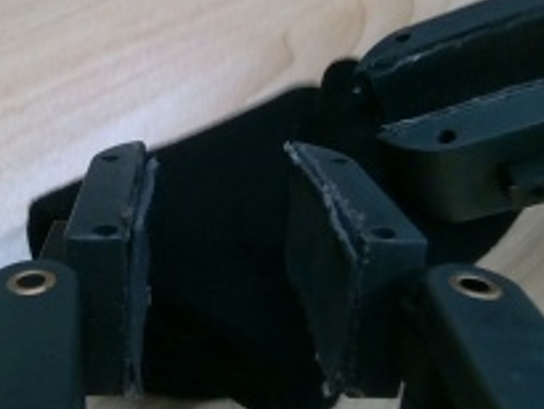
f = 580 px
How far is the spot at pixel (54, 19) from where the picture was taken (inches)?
I'd say 7.4 inches.
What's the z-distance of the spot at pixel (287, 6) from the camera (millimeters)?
Roughly 237 millimeters.
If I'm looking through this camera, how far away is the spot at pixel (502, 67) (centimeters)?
12.4 centimeters, roughly.
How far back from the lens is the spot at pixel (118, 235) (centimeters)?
The spot at pixel (118, 235) sits about 7.3 centimeters away.
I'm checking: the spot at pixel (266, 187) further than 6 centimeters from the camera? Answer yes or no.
Yes
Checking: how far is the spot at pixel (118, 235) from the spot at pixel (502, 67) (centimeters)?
They're about 8.9 centimeters apart.
